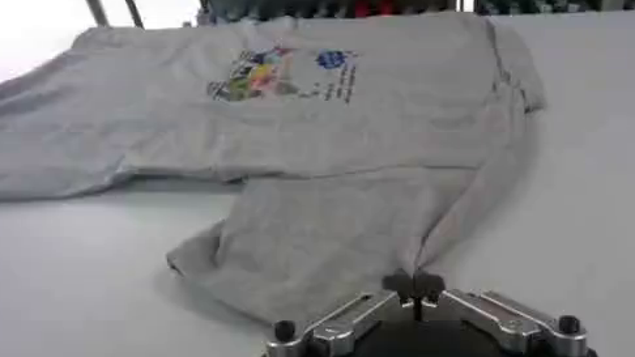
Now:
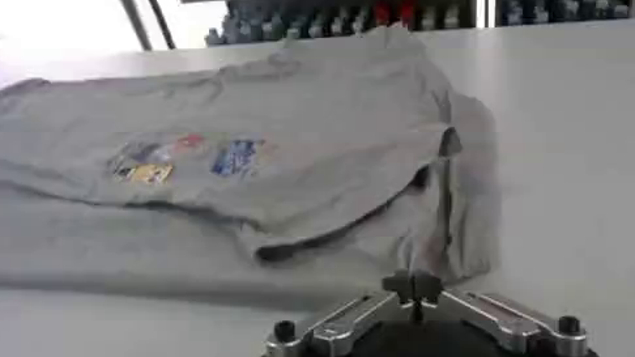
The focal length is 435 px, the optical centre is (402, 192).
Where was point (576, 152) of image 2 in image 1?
[583, 118]
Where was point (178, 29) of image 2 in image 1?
[145, 24]
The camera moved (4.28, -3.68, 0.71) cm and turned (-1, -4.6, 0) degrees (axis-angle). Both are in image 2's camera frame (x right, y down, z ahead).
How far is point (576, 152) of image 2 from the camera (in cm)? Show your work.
Match in image 1: (583, 118)
Lens distortion: small
Without the rotation = (583, 118) rotated by (1, 4.6, 0) degrees = (626, 107)
Disparity in x = 626 - 576 = 50 px
Pixels from centre = 626 - 402 = 224 px
Depth = (focal length × move right - pixels from centre × move ahead) / disparity = (435 × 4.28 - 224 × 0.71) / 50 = (1861.8 - 159.04) / 50 = 1702.76 / 50 = 34.1 cm
